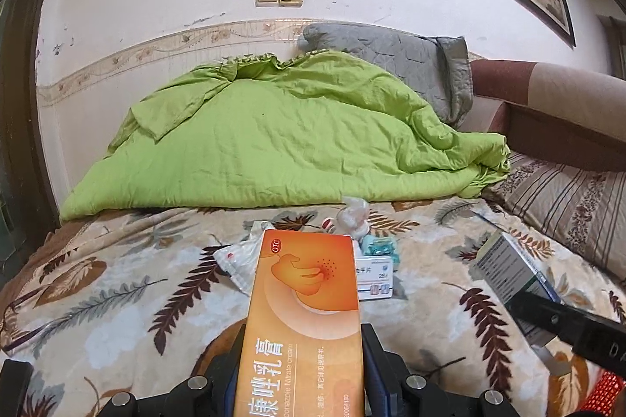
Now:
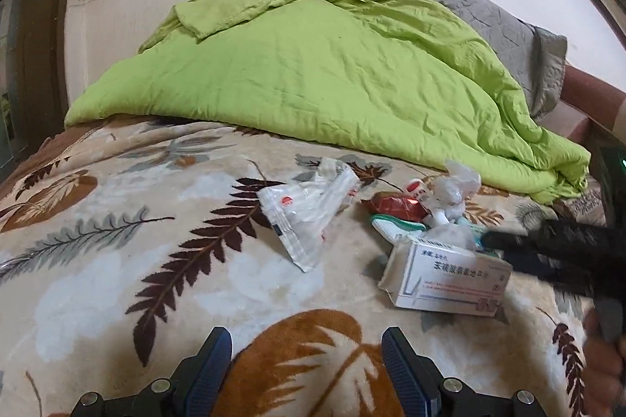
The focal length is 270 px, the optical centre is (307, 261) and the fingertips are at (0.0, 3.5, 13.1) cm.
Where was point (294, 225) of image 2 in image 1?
[237, 269]
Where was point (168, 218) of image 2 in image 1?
[164, 280]
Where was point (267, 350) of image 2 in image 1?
[228, 337]
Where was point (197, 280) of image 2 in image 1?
[186, 311]
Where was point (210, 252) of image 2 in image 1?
[192, 295]
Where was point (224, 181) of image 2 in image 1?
[195, 251]
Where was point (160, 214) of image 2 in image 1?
[157, 278]
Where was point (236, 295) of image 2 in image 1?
[210, 314]
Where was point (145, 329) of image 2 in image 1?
[160, 338]
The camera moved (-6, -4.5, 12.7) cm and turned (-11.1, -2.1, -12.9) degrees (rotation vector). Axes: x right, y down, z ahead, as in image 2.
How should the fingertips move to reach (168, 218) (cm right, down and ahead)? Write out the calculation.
Same point in image 1: (164, 280)
Lens distortion: too large to triangulate
Depth ≈ 21.5 cm
Right of the camera ≈ -12.4 cm
Down from the camera ≈ -3.8 cm
Offset = (right, down, depth) − fingertips = (-12.4, -3.8, 21.5) − (0.0, 3.5, 13.1) = (-12.4, -7.3, 8.4) cm
Between the fingers? no
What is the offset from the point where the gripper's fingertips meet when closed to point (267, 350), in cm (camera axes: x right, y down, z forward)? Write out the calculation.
Same point in image 1: (228, 337)
Lens distortion: small
Corrected for the turn = (228, 337) rotated by (11.1, 2.1, 12.9) degrees = (232, 265)
Shift in y = 265 − 350 = -85 px
Pixels from centre = 265 − 261 = 4 px
Depth = (focal length × move down − pixels from centre × move ahead) / shift = (270 × (-4.5) − 4 × 12.7) / (-85) = (-1215 − 50.8) / (-85) = -1265.8 / (-85) = 14.9 cm
Right of the camera ≈ -2.3 cm
Down from the camera ≈ 5.2 cm
Offset = (right, down, depth) − fingertips = (-2.3, 5.2, 14.9) − (0.0, 3.5, 13.1) = (-2.3, 1.7, 1.8) cm
Between the fingers? no
